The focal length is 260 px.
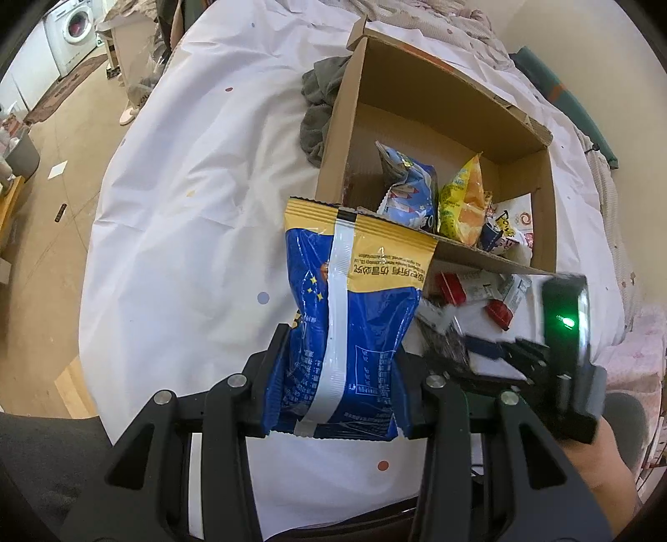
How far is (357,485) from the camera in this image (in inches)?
6.56

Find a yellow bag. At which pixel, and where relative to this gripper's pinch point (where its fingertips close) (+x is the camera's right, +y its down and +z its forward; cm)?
(462, 200), offset (12.3, -9.9, 8.9)

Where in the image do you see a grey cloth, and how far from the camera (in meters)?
(321, 108), 0.275 meters

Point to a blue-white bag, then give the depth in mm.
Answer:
[410, 191], 220 mm

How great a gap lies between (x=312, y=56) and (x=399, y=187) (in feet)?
1.12

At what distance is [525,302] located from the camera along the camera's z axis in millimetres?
296

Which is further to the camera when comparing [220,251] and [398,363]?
[220,251]

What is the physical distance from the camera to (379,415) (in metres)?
0.09

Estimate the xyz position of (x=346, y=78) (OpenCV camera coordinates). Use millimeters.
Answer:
(11, -183, 200)

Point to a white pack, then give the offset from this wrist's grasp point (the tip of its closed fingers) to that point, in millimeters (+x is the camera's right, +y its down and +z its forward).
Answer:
(512,221), offset (224, -93, 133)

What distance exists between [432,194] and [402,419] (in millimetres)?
211

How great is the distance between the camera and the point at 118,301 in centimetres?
16.0

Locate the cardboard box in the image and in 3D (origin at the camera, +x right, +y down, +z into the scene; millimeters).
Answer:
[450, 96], at (130, -193, 221)

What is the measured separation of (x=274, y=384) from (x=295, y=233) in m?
0.06

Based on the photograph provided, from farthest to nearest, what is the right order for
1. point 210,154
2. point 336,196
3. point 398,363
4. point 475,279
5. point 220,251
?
point 475,279
point 210,154
point 220,251
point 336,196
point 398,363

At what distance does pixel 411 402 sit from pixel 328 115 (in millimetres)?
303

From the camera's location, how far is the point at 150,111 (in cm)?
20.3

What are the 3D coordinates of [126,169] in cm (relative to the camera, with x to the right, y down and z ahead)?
(-22.6, -10.6, 19.5)

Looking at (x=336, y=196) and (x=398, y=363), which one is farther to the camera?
(x=336, y=196)

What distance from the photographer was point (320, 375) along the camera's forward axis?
0.09 m

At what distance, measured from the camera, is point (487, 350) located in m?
0.21

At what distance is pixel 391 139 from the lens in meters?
0.28
